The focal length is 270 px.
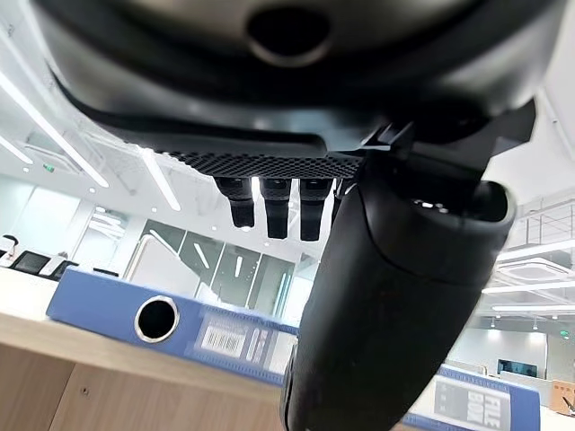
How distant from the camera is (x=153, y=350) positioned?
18.8cm

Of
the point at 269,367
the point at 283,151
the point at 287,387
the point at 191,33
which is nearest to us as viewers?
the point at 191,33

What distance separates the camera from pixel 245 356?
7.24 inches

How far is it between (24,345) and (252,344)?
14.7cm

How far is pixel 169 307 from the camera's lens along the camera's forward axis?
0.195 metres

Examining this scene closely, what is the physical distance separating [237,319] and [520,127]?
18.3 cm

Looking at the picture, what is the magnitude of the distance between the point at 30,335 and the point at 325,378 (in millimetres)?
215

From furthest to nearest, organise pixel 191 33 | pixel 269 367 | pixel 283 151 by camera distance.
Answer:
pixel 269 367 > pixel 283 151 > pixel 191 33

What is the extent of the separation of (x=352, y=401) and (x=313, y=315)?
0.023 m

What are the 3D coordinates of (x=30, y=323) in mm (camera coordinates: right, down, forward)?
(-178, 65, 177)

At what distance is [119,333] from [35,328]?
0.165 feet

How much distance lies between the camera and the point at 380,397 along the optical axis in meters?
0.065

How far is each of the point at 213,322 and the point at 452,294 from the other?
0.171m

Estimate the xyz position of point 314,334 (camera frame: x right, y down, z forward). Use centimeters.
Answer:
(0.3, 2.7, 6.8)

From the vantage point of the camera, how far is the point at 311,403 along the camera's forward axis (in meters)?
0.071

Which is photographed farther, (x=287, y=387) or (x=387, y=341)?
(x=287, y=387)

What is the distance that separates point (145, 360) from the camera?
18.3 cm

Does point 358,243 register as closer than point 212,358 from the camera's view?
Yes

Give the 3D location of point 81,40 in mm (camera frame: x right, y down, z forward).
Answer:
(-35, -29, 43)

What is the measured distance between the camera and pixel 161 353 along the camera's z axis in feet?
0.622

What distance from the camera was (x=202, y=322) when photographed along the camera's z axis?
190mm

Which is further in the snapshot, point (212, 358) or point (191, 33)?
point (212, 358)

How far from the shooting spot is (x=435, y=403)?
218 mm
